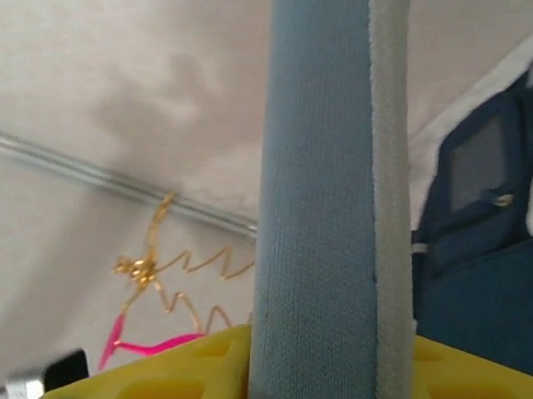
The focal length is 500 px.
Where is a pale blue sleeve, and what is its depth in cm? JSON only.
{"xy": [328, 128], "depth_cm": 7.1}
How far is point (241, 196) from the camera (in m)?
0.98
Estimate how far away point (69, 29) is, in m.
0.65
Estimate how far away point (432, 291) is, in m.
0.45
